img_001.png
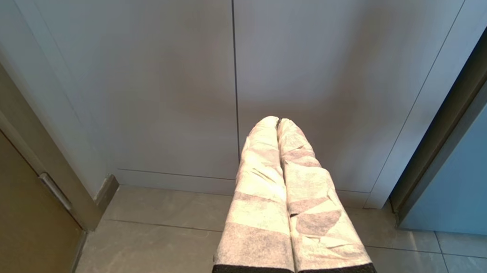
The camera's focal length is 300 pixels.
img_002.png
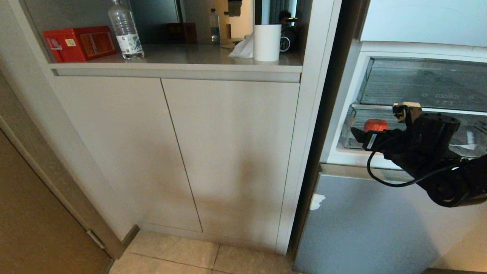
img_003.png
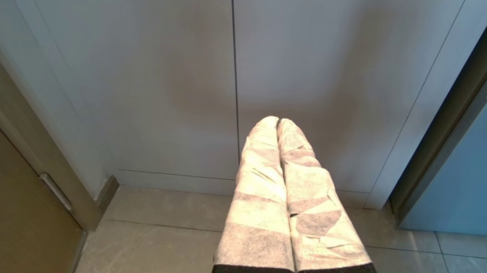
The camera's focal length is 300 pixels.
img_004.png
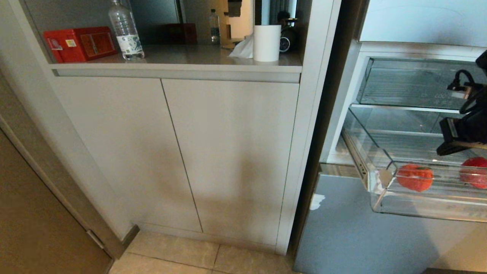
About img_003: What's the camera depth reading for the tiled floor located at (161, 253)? 100.5 centimeters
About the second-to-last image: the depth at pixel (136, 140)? 99.2 centimeters
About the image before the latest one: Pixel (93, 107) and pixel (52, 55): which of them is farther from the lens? Pixel (93, 107)
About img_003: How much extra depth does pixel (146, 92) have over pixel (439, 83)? 12.1 centimeters
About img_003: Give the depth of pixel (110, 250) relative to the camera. 101.0 centimeters
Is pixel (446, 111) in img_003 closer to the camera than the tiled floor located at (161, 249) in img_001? Yes
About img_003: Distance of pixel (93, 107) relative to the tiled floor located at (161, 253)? 51.6 centimeters
